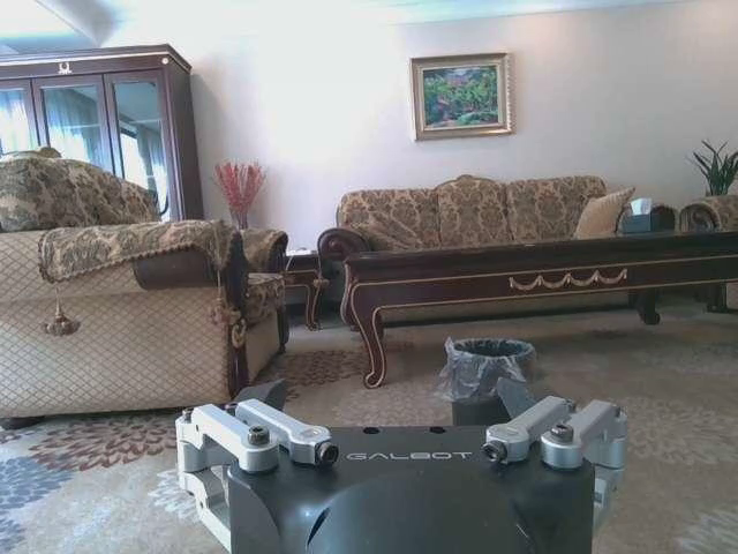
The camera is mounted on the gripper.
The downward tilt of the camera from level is 5°.
